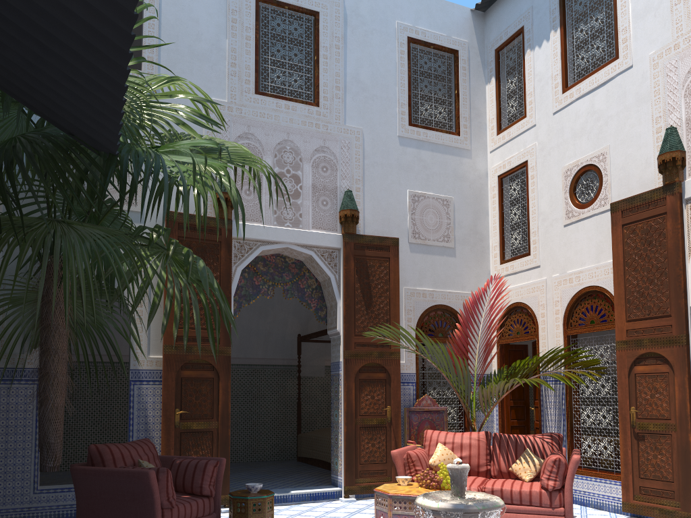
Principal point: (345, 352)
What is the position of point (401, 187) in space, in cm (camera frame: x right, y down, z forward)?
(58, -169, 606)

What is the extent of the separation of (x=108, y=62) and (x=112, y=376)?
5.80 meters

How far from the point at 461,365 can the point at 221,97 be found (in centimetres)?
322

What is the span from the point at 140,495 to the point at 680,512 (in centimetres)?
369

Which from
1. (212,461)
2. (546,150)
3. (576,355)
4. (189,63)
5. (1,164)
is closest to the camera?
(1,164)

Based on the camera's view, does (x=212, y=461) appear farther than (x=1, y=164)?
Yes

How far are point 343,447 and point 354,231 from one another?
2.07m

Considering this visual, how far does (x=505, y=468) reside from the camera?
4553 millimetres

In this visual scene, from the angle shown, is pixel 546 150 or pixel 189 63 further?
pixel 546 150

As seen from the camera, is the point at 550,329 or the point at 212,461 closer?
the point at 212,461

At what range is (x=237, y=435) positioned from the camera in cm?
797

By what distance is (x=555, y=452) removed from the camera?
14.2 ft

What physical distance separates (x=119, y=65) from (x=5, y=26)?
516 mm

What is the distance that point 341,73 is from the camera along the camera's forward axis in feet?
19.2

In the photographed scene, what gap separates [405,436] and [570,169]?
291 cm

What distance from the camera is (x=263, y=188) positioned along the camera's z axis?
5447mm

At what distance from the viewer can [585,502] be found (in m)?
5.13

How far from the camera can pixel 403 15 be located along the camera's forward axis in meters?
6.22

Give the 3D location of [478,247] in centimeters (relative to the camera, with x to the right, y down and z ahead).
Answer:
(144, -113, 639)

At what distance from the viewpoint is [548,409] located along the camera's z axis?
5.57 metres

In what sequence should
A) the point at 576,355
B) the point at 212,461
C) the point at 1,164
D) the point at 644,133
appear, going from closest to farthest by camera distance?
the point at 1,164
the point at 212,461
the point at 576,355
the point at 644,133

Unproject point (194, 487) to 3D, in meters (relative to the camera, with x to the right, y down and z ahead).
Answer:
(-0.98, 0.88, 3.86)

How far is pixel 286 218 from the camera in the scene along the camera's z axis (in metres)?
5.52
